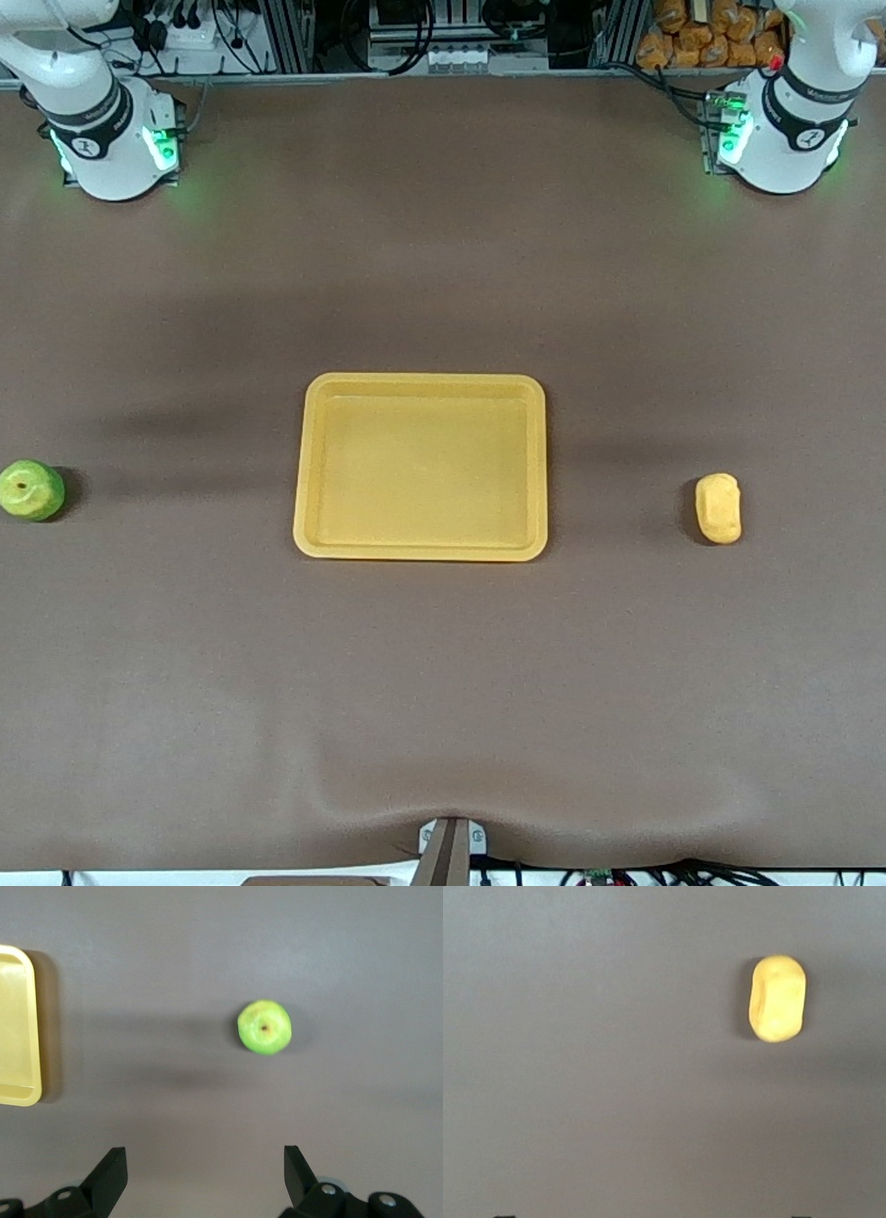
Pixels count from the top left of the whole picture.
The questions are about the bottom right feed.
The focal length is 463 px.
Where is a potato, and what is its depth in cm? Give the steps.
Position in the image: (778, 999)
Edge pixels: (773, 1043), (781, 955)
Size in pixels = √((781 - 773)² + (1043 - 955)²) = 88 px
Real size ≈ 9.1 cm
Depth = focal length · real size / size in pixels = 463 · 9.1 / 88 = 47.9 cm
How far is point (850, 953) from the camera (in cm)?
50.6
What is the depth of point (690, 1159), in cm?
58.0
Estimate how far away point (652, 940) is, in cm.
50.8
